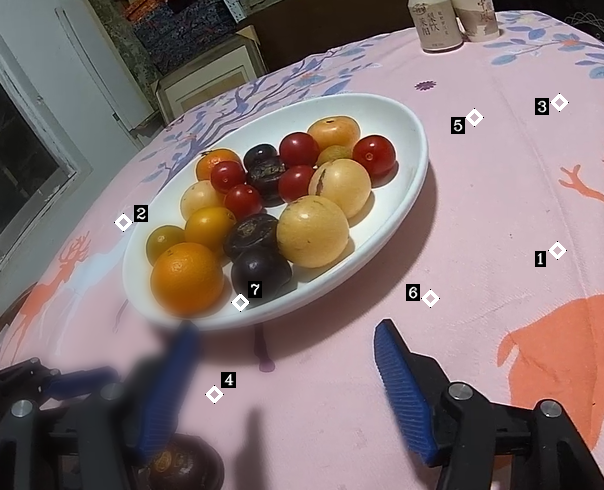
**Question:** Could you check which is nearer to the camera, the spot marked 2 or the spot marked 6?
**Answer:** The spot marked 6 is the nearer one.

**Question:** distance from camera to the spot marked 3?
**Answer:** It's about 20.4 cm away.

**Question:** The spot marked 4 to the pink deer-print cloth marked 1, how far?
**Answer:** About 20.1 cm apart.

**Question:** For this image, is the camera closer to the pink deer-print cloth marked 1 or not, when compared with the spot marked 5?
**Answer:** yep

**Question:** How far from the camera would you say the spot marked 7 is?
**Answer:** 20.2 cm, roughly.

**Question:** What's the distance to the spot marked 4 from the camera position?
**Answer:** Around 17.0 cm.

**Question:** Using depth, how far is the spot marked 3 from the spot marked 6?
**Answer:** ~22.3 cm

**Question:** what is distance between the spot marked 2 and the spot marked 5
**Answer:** Just about 43.0 cm.

